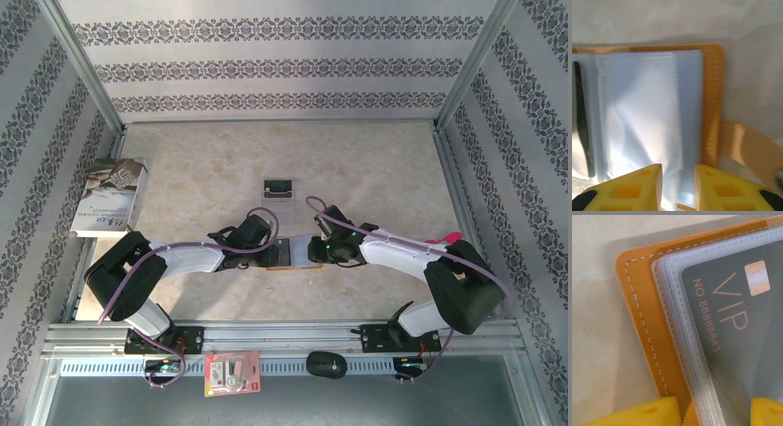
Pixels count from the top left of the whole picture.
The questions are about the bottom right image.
hand move to the grey credit card at (768, 352): Right: 20 mm / up: 18 mm / forward: 11 mm
